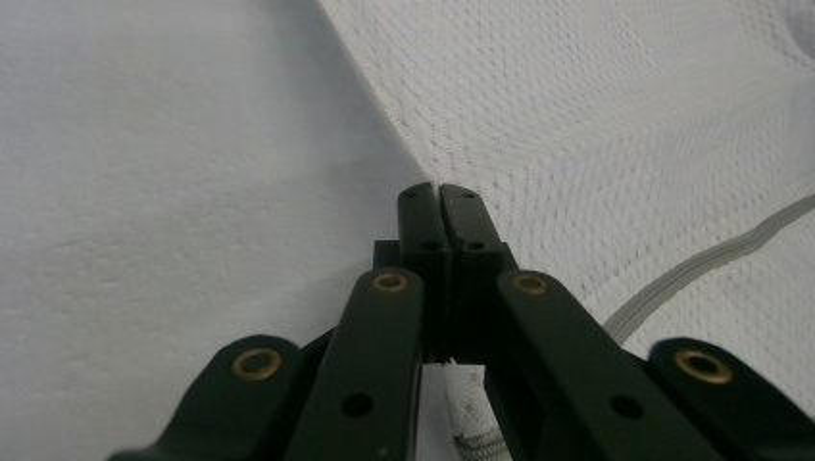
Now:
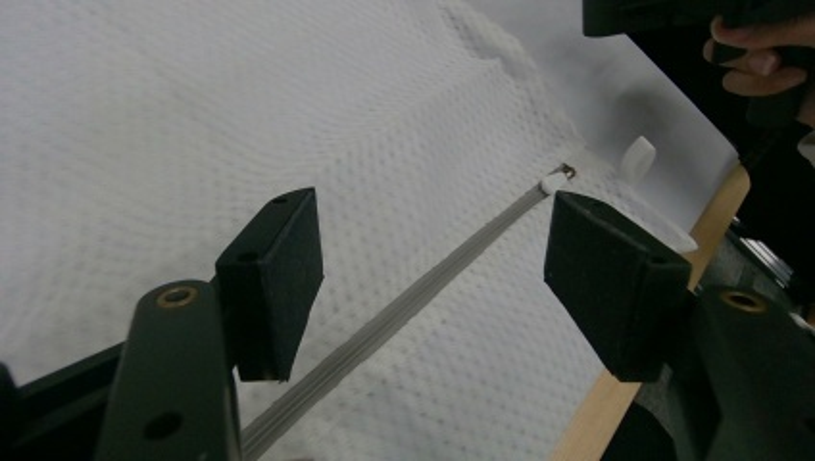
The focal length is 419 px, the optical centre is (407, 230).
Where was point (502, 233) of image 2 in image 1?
[795, 216]
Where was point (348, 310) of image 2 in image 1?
[706, 227]
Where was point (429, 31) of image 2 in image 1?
[748, 30]
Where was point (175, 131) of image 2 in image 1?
[604, 44]
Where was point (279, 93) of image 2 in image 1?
[659, 42]
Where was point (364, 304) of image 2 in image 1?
[714, 228]
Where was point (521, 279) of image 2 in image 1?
[808, 259]
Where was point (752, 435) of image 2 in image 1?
on the gripper
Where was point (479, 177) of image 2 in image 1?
[779, 165]
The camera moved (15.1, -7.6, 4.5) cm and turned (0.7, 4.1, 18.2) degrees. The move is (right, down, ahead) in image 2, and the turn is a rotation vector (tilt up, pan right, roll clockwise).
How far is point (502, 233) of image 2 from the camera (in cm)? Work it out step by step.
Same point in image 1: (795, 216)
Lens distortion: small
Without the rotation = (795, 216) rotated by (-0.7, -4.1, -18.2) degrees = (721, 113)
Parallax in x = 721 - 502 = 219 px
Pixels from centre = 721 - 407 = 314 px
Depth = (focal length × move right - pixels from centre × move ahead) / parallax = (419 × 15.1 - 314 × 4.5) / 219 = (6326.9 - 1413) / 219 = 4913.9 / 219 = 22.4 cm
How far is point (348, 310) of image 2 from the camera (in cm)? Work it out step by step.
Same point in image 1: (706, 227)
Lens distortion: small
Without the rotation = (706, 227) rotated by (-0.7, -4.1, -18.2) degrees = (649, 148)
Parallax in x = 649 - 348 = 301 px
Pixels from centre = 649 - 407 = 242 px
Depth = (focal length × move right - pixels from centre × move ahead) / parallax = (419 × 15.1 - 242 × 4.5) / 301 = (6326.9 - 1089) / 301 = 5237.9 / 301 = 17.4 cm
